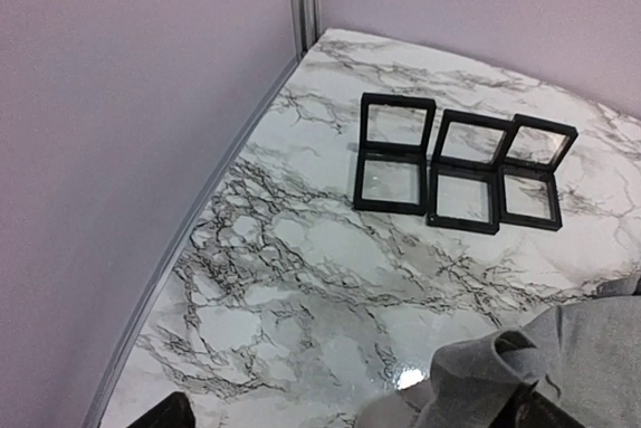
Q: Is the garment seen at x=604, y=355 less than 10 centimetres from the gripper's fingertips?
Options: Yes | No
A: No
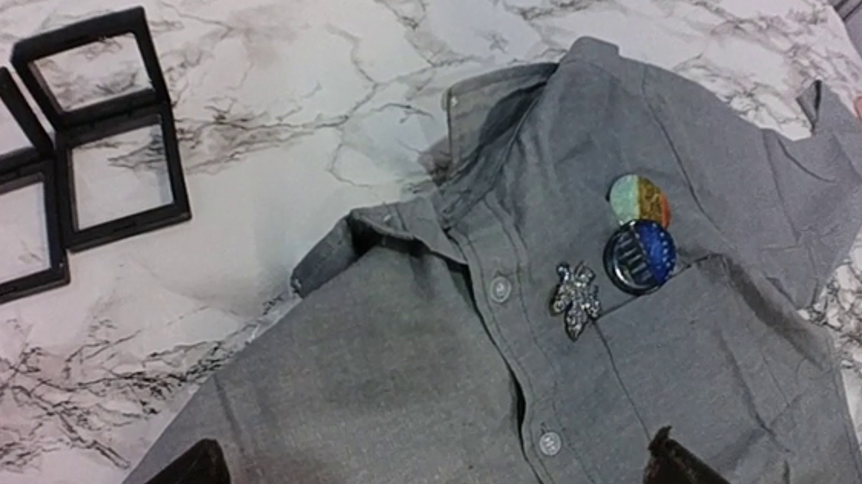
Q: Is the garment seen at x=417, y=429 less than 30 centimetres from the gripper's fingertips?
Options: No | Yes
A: Yes
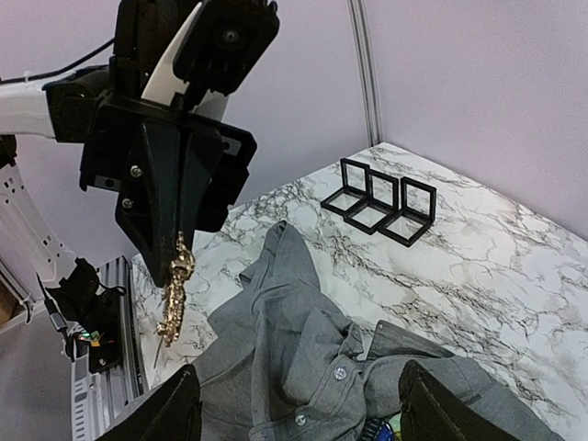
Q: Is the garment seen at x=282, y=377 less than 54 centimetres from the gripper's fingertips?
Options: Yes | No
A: Yes
